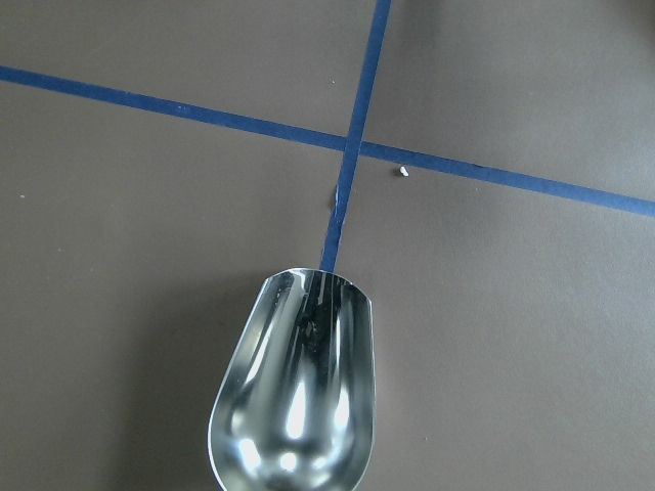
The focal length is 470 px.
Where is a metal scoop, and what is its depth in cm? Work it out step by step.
Position in the image: (294, 411)
Endpoints: (223, 380), (374, 380)
Size in the image = 374 - 223 = 151 px
Physical size ≈ 9.4 cm
Depth = focal length · physical size / size in the image = 470 · 9.4 / 151 = 29.3 cm
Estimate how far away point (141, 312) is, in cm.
32.1
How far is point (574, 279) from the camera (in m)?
0.328
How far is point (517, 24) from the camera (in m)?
0.337
